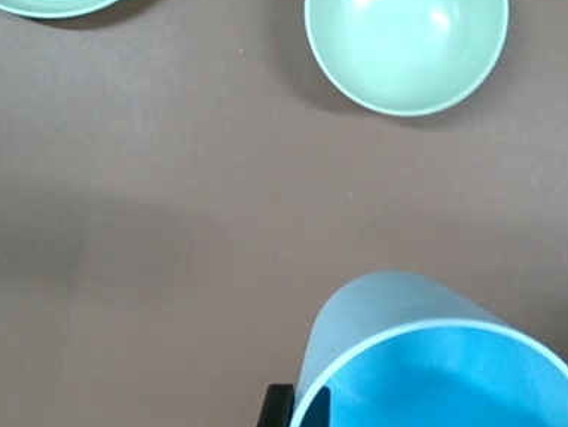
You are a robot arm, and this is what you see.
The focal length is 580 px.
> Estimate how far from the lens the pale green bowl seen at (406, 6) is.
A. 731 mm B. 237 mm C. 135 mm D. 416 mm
D.
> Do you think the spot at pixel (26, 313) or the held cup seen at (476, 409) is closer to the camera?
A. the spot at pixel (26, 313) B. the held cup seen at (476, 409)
B.
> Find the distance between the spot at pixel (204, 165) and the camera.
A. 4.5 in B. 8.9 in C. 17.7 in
C.
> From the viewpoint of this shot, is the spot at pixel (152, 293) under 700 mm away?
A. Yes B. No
A.
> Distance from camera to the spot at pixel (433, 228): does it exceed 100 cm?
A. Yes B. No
B.
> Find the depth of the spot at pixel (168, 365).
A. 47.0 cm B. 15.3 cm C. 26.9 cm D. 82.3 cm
A.
